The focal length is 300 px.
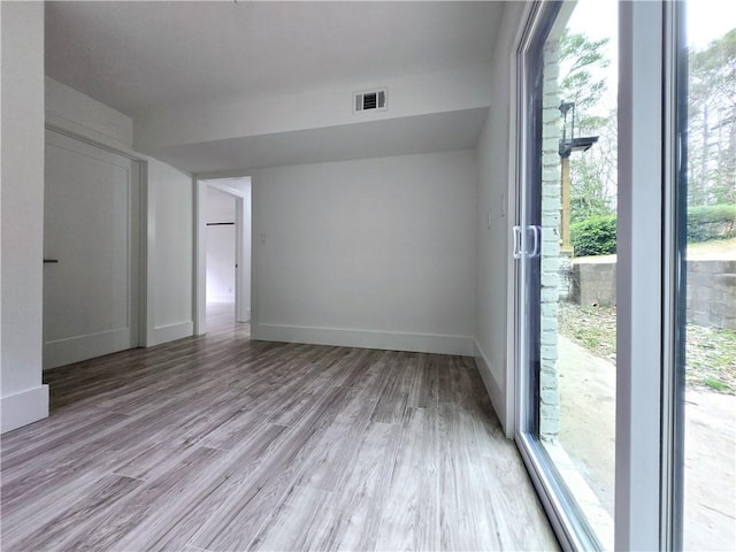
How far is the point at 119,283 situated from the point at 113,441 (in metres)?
2.35

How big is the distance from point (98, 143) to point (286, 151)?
1746 millimetres

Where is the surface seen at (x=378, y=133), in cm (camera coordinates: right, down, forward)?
(10, -126, 267)

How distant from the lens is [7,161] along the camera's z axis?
1568 mm

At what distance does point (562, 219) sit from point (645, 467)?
82 cm

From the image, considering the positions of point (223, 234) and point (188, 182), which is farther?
point (223, 234)

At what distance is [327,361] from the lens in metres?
2.80

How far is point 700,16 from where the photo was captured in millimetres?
556

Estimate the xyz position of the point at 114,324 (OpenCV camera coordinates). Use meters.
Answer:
(-2.65, 0.51, 3.14)

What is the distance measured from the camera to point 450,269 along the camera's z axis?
309 centimetres

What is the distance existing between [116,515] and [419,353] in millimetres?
2491

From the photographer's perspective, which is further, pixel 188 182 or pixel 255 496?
pixel 188 182

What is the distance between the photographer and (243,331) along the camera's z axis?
4.18 metres

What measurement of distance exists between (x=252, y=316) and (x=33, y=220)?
87.2 inches

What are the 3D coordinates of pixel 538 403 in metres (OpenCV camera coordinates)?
(0.78, 0.58, 1.37)

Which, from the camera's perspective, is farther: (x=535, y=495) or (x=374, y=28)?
(x=374, y=28)

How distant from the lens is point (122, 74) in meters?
2.41

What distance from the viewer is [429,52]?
2098mm

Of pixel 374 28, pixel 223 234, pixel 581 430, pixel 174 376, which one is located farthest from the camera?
pixel 223 234

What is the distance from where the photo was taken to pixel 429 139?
2779mm

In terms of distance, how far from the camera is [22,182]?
1632mm

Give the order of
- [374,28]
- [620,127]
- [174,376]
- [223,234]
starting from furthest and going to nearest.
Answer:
1. [223,234]
2. [174,376]
3. [374,28]
4. [620,127]

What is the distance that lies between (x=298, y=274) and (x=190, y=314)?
1638mm
